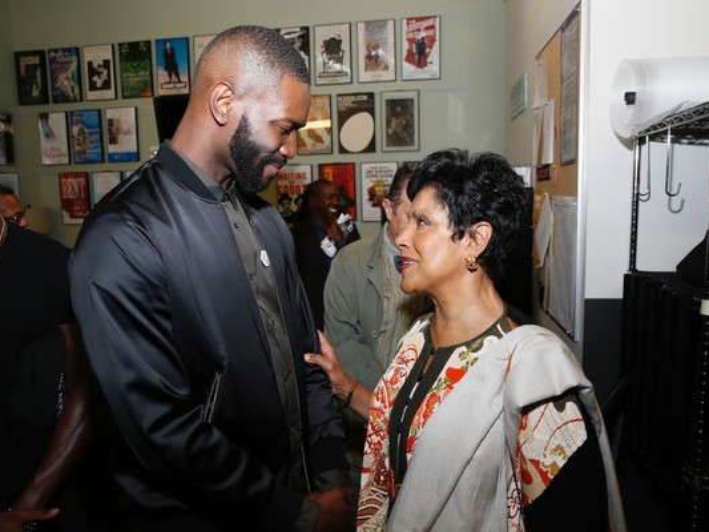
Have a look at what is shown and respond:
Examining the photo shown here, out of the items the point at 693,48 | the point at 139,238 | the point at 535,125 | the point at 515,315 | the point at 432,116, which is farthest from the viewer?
the point at 432,116

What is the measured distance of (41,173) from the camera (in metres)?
5.28

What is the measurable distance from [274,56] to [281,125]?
16 cm

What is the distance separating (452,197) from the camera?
4.43ft

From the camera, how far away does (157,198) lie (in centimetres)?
113

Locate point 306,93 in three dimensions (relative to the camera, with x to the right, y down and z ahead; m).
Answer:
(-0.12, -0.42, 1.31)

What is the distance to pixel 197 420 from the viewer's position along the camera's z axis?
107cm

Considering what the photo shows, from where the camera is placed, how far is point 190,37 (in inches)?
189

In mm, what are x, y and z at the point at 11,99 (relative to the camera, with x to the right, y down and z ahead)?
(-3280, -1596, 5187)

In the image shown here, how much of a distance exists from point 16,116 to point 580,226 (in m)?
5.38

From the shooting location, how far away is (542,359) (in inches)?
41.0

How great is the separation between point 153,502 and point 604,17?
6.94 ft

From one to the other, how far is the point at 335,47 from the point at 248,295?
12.8 ft

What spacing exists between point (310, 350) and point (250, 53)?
2.65 feet

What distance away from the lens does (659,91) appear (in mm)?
1698

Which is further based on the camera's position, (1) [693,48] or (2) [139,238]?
(1) [693,48]

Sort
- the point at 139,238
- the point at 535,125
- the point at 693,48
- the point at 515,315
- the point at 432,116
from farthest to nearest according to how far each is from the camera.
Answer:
the point at 432,116
the point at 535,125
the point at 693,48
the point at 515,315
the point at 139,238

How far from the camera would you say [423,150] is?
4.56 metres

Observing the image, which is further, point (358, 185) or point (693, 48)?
point (358, 185)

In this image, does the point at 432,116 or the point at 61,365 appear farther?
the point at 432,116

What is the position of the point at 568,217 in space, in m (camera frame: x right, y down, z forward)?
(0.91, -0.21, 2.23)

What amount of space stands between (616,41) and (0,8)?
5486 mm

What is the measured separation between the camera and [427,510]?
113 cm
